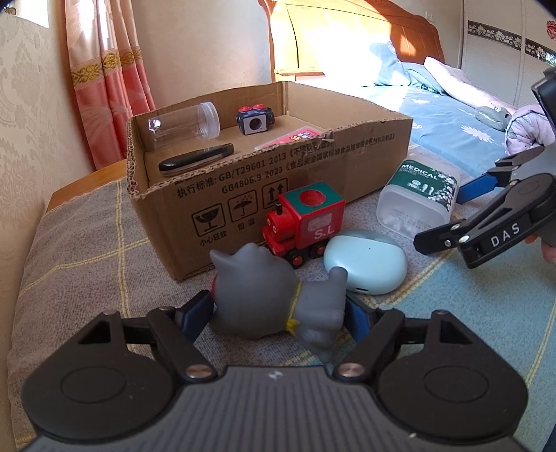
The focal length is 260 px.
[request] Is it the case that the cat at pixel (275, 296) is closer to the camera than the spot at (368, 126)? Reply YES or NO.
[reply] YES
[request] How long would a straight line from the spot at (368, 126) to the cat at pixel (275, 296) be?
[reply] It comes to 147 mm.
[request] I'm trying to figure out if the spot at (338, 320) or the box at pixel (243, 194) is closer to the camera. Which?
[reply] The spot at (338, 320) is closer.
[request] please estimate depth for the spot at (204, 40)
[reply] Roughly 1011 mm from the viewpoint.
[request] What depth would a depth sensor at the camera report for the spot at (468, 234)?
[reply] Depth: 124 mm.
